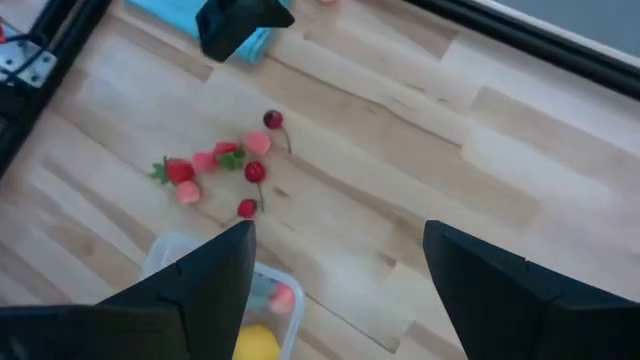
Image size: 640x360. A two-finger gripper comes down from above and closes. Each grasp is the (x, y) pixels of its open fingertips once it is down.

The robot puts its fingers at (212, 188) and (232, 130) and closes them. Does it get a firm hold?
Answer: Yes

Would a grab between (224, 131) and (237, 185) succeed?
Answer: Yes

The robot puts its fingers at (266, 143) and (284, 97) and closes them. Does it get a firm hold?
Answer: No

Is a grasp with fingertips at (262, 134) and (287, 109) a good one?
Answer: No

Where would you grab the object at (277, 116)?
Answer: [[261, 104], [289, 137]]

